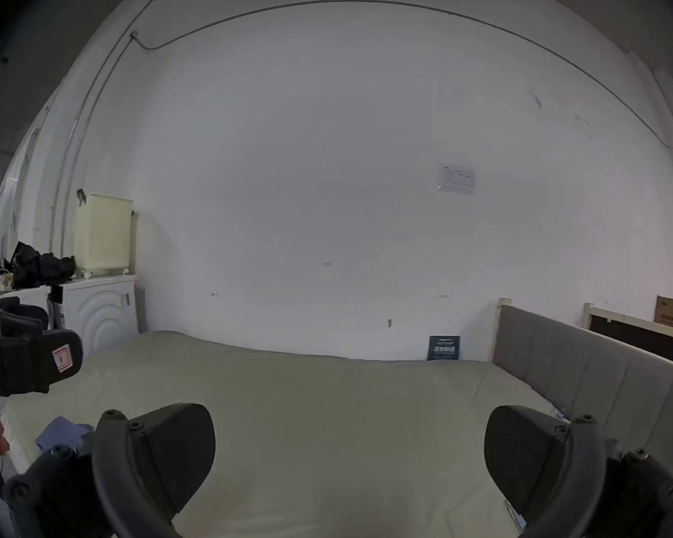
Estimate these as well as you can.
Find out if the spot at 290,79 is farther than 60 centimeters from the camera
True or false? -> True.
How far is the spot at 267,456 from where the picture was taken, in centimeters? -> Roughly 44.5 centimeters.
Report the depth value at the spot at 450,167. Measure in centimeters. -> Roughly 115.2 centimeters.
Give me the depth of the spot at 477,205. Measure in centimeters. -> Roughly 114.2 centimeters.
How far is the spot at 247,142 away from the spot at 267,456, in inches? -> Roughly 57.3 inches.
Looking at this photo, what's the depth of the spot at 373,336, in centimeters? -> Roughly 119.5 centimeters.
